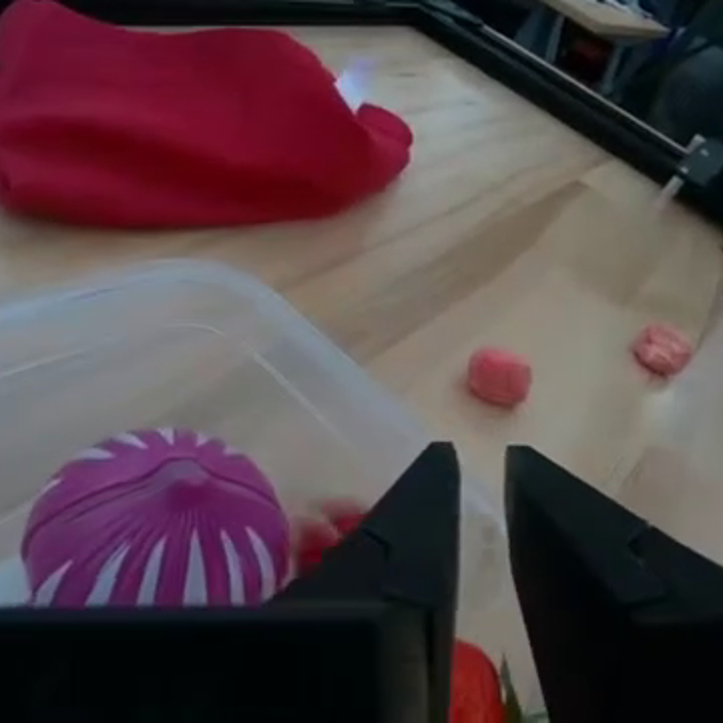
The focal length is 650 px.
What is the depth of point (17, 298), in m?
0.214
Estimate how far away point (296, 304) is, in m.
0.270
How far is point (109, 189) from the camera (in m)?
0.247
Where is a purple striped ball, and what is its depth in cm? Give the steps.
Position in the image: (157, 529)
Edges: (31, 517), (284, 517)
Apparent size = 284 − 31 = 253 px
Actual size ≈ 5.2 cm
Distance = focal length × actual size / apparent size = 650 × 5.2 / 253 = 13.4 cm
